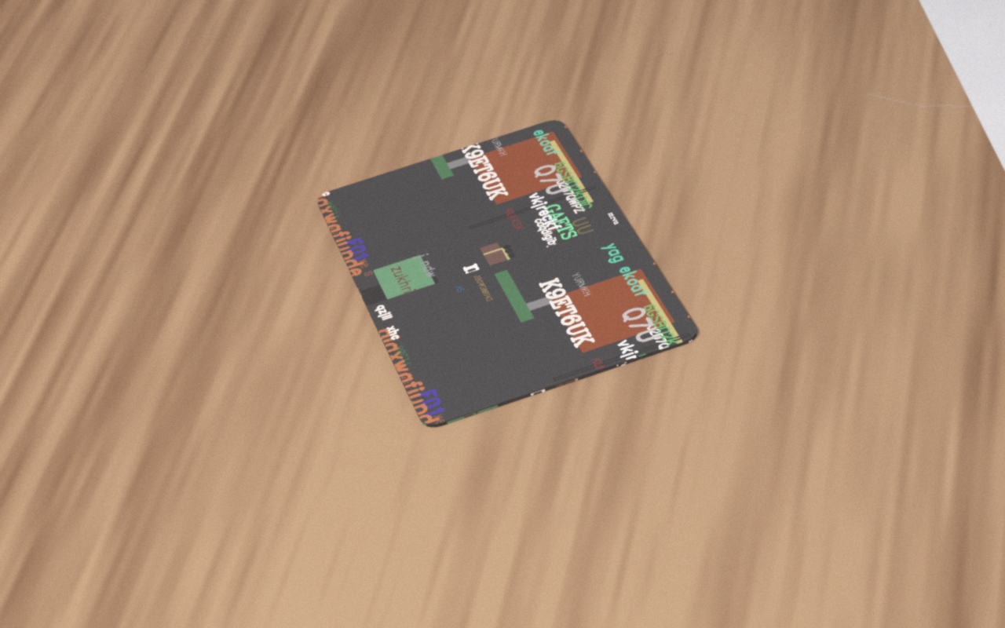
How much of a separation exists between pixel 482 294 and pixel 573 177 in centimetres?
4.0

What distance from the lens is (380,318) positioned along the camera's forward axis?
0.535m

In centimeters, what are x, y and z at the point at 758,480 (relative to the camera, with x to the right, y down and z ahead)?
(4.4, 2.9, 47.8)

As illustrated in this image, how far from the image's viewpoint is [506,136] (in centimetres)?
57.8

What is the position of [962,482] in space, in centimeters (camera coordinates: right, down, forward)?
(7.7, 2.8, 46.8)

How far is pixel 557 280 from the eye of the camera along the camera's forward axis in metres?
0.534

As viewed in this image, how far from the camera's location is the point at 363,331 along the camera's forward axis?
53.4 cm

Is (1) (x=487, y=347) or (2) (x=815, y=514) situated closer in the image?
(2) (x=815, y=514)

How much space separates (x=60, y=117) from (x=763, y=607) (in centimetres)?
23.7

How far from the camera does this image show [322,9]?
0.638 metres

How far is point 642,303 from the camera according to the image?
523 mm

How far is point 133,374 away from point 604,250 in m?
0.094

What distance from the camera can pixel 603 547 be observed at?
47.1cm

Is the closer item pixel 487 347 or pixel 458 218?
pixel 487 347

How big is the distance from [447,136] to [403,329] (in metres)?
0.067

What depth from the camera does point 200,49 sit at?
2.077 ft
